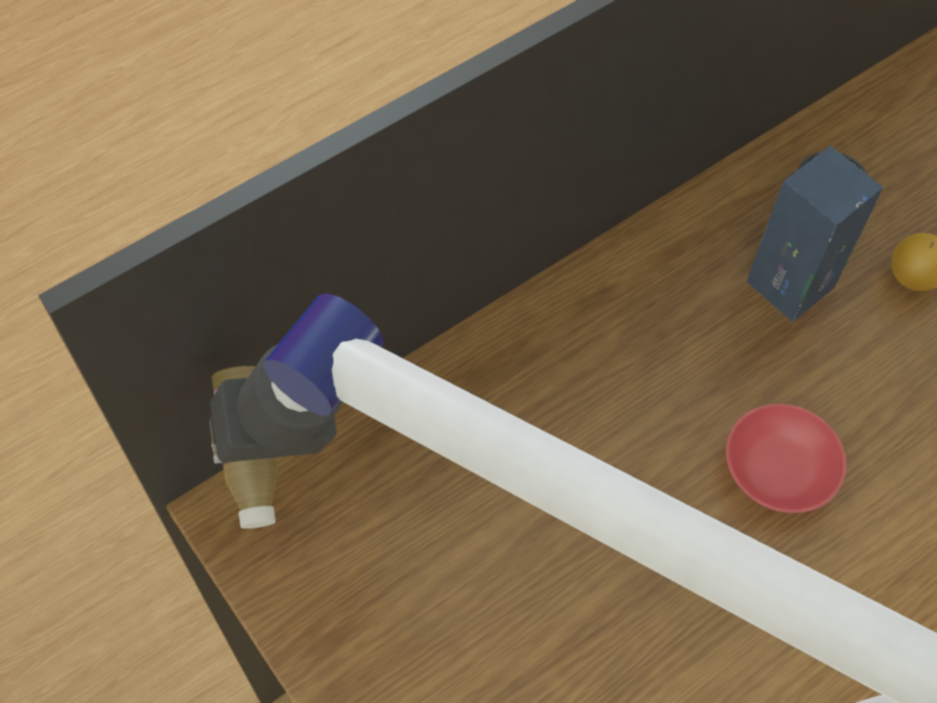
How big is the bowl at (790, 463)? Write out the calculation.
Real span ≈ 12.0 cm
Endpoints: (743, 416), (828, 500)
Span in the image = √((828 − 743)² + (500 − 416)²) = 120 px
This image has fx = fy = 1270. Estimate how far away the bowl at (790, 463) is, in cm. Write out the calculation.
Distance = focal length × real span / span in the image = 1270 × 12.0 / 120 = 127.0 cm
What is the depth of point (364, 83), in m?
2.65
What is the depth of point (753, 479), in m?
1.32
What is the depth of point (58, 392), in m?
2.29
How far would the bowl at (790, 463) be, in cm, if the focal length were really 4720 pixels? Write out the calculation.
Distance = focal length × real span / span in the image = 4720 × 12.0 / 120 = 472.0 cm
